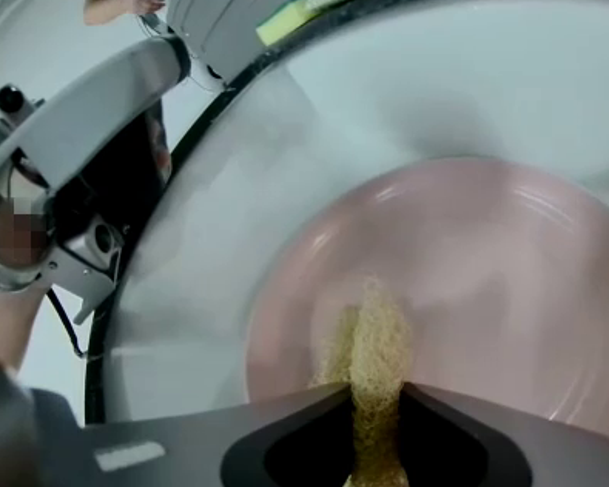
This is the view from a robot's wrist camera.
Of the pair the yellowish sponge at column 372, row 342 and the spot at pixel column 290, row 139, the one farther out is the spot at pixel column 290, row 139.
